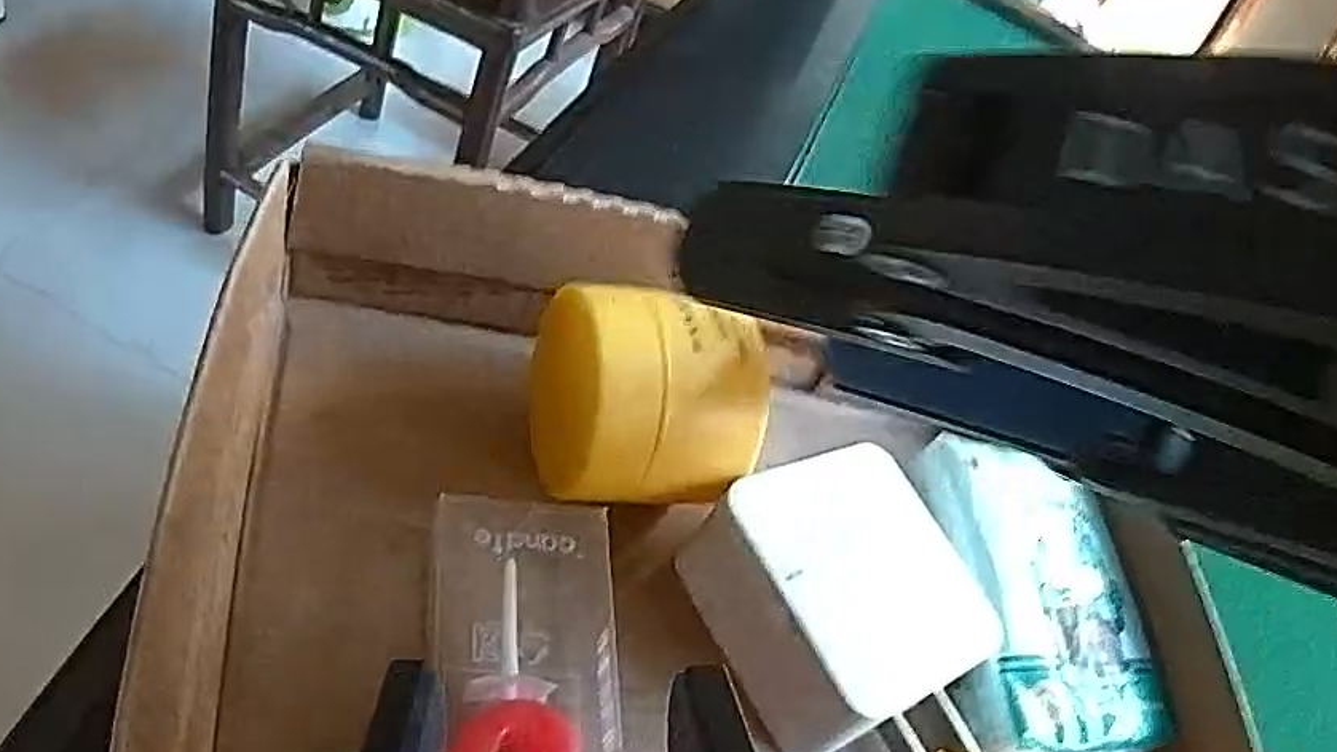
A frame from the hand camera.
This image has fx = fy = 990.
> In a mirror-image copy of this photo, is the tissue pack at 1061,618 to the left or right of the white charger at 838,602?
left
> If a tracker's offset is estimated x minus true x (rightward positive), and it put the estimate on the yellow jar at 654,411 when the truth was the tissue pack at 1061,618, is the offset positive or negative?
negative
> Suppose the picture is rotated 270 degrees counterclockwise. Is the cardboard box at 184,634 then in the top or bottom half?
top
